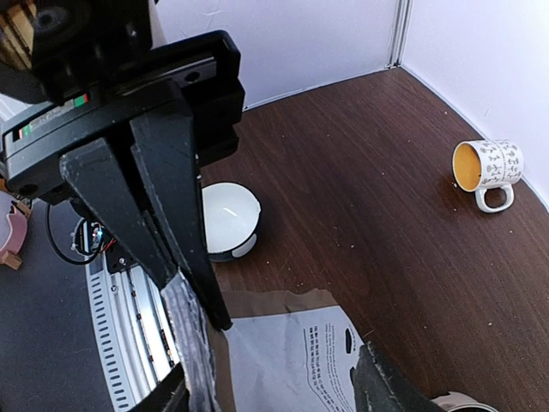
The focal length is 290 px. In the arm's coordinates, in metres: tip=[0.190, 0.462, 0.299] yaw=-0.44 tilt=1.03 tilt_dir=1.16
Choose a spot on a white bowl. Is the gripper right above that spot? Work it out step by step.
White bowl: at (232, 206)
Spot straight below the gripper: (295, 377)
Gap right in the image ~ -0.088 m
Gap up in the image ~ 0.243 m
Image right, in the arm's axes = (cos(yaw), sin(yaw)) = (cos(-0.44), sin(-0.44)) = (0.905, -0.426)
Image up, in the arm's axes = (-sin(yaw), cos(yaw)) = (0.426, 0.905)
Move = gap right * image right + gap up * image up = -0.088 * (0.905, -0.426) + 0.243 * (0.426, 0.905) = (0.024, 0.257) m
New position = tip + move = (0.190, 0.462) + (0.024, 0.257) = (0.214, 0.719) m
Length of the move = sqrt(0.024**2 + 0.257**2) = 0.258 m
Lined up (within 0.02 m)? 0.258 >= 0.02, so no
